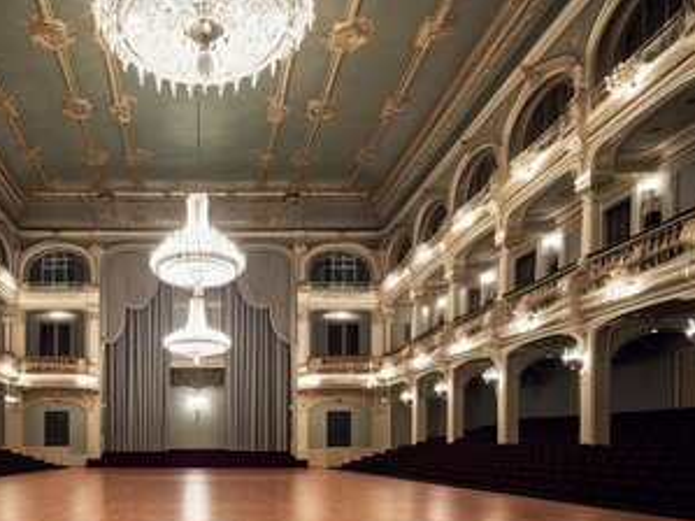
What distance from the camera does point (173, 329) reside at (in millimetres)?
23006

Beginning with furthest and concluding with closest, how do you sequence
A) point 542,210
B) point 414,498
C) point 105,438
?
1. point 105,438
2. point 542,210
3. point 414,498

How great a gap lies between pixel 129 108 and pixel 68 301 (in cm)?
906

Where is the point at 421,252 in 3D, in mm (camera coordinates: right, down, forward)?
(1792, -238, 19656)

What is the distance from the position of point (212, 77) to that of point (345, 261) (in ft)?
59.9

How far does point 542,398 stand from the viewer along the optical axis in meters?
18.7

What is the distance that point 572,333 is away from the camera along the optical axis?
1276cm

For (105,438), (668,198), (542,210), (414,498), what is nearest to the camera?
(414,498)

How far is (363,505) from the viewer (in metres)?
8.75

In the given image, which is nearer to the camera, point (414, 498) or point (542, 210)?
point (414, 498)

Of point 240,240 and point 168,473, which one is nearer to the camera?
point 168,473

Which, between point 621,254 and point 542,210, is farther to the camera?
point 542,210

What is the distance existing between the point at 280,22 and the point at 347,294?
1813 cm

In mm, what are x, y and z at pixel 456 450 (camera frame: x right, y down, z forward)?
(2090, 3846, 15875)

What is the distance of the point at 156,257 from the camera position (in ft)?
38.1

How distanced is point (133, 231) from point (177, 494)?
546 inches

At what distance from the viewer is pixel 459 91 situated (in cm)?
1537

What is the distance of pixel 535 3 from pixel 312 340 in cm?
1453

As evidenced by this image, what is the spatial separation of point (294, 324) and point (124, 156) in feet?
26.5

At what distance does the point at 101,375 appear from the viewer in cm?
2215

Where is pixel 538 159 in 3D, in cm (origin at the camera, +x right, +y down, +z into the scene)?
(323, -181, 1370)

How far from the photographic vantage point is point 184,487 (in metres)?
11.6

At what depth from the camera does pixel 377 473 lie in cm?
1851
